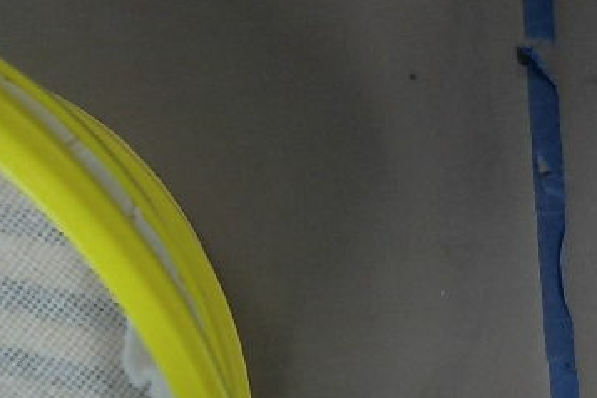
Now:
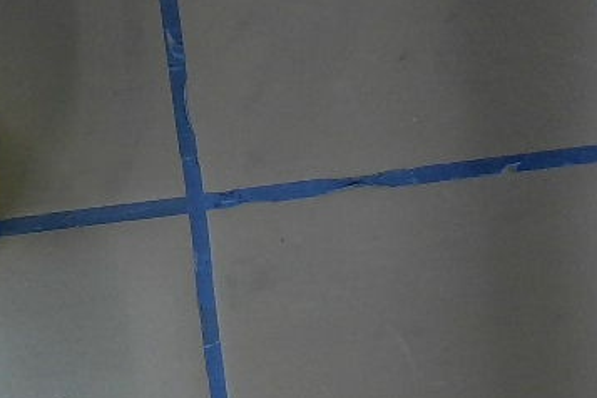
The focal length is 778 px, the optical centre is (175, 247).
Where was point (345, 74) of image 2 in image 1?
out of view
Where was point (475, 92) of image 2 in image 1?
out of view
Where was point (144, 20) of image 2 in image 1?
[503, 134]
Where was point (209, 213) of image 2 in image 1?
out of view
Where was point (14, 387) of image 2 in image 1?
out of view
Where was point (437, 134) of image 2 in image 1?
out of view
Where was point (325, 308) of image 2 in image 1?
out of view
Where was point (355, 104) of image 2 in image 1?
out of view
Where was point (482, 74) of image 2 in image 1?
out of view
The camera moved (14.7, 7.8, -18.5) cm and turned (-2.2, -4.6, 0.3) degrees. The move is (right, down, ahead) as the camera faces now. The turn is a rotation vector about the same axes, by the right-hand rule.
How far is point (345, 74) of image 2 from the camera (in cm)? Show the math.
Match in image 1: out of view, so can't triangulate
Depth ≈ 43.1 cm
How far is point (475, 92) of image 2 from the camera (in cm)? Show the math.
Match in image 1: out of view, so can't triangulate
Depth ≈ 42.9 cm
